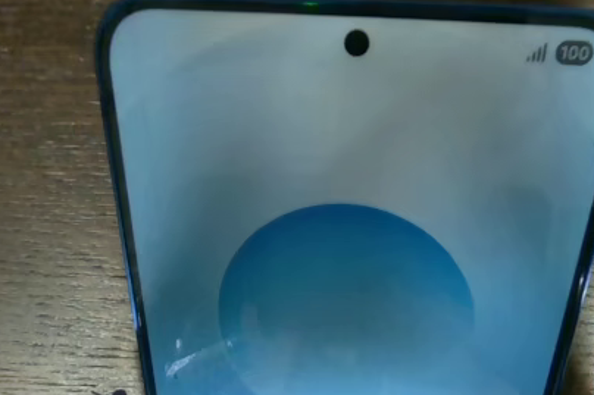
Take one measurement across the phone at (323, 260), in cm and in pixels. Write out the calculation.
True size ≈ 8.0 cm
Opposite edges: (127, 260), (590, 260)
Size in pixels = 590 - 127 = 463 px
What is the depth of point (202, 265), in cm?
8.3
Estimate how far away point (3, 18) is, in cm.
7.7
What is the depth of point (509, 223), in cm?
7.7
